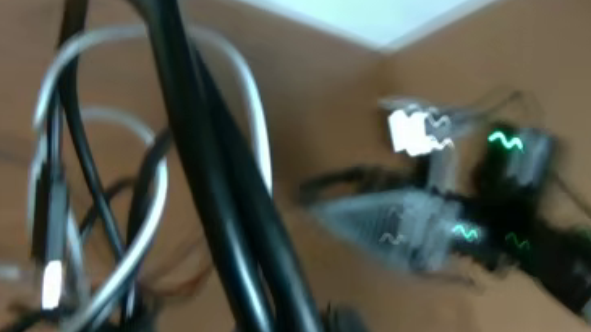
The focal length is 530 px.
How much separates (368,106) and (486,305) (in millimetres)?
452

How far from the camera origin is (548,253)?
1.350 ft

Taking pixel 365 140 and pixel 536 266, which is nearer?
pixel 536 266

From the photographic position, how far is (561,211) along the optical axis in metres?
0.937

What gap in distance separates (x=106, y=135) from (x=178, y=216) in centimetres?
10.2

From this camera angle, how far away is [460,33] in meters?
1.015

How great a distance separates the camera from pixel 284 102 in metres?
0.743

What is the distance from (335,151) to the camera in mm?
820

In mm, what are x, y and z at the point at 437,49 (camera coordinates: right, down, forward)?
(285, -234, 1041)

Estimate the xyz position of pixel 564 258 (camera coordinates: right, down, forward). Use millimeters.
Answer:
(208, 71, 405)

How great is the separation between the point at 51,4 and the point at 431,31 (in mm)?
769

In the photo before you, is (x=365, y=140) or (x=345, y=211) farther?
(x=365, y=140)

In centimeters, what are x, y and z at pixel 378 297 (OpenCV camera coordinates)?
(12.0, 18.9, 76.6)

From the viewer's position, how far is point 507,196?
443mm

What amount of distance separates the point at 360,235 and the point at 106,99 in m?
0.264

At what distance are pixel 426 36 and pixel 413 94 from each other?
0.120m

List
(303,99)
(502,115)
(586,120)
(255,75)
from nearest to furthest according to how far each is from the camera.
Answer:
(255,75), (303,99), (586,120), (502,115)

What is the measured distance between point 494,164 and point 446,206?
6.2 centimetres

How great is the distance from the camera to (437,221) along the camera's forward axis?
1.368 feet

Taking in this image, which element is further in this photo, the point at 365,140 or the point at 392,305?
the point at 365,140

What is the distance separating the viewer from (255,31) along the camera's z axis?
2.448 feet

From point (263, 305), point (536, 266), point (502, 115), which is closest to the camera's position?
point (263, 305)

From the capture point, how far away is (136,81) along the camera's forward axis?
526mm
